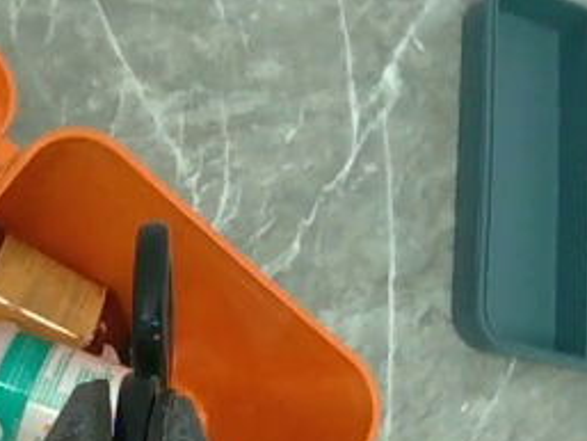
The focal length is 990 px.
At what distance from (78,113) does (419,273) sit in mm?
201

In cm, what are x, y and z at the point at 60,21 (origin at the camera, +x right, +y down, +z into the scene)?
(-11.0, -9.3, 46.1)

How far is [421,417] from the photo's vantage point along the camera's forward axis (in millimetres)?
517

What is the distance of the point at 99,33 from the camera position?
471 mm

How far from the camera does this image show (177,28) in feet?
1.62

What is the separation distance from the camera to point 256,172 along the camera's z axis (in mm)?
499

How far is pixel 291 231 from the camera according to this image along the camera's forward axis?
50.1 centimetres

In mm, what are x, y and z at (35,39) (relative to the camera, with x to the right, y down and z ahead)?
(-120, -83, 453)

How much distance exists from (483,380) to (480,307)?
0.164ft

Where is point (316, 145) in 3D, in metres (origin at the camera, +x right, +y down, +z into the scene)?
(0.010, -0.038, 0.521)

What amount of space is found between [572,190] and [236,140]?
214 millimetres

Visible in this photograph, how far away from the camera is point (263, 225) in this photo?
494 millimetres

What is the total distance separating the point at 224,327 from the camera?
37.2cm

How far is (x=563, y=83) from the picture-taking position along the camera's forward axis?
0.62m

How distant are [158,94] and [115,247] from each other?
128 mm

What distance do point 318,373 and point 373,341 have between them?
153 mm

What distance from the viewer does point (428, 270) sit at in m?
0.54
